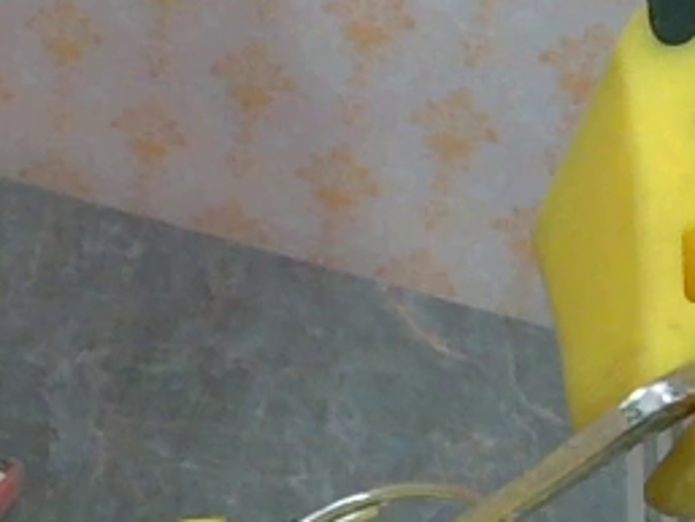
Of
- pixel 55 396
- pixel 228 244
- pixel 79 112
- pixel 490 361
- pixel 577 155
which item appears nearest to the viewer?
pixel 577 155

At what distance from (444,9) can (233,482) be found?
32.7 centimetres

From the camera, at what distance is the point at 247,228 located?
786 millimetres

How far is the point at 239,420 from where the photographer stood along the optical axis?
57.7cm

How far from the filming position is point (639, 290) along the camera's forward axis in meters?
0.095

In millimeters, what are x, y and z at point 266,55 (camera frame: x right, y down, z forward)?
(-56, -140, 718)

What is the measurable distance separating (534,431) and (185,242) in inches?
10.13

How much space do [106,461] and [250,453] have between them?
74 mm

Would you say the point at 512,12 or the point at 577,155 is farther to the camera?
the point at 512,12

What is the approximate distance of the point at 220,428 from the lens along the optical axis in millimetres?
568

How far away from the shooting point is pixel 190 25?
71.8 centimetres

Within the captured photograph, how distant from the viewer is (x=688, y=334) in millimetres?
93

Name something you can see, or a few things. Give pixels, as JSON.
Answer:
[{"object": "silver key", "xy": [590, 461]}]

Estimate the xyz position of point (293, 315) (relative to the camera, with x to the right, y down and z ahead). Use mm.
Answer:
(-35, 33, 667)

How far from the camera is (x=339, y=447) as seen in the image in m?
0.574

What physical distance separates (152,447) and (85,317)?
116 millimetres

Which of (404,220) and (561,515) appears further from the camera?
(404,220)

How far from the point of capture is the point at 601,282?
0.103 meters
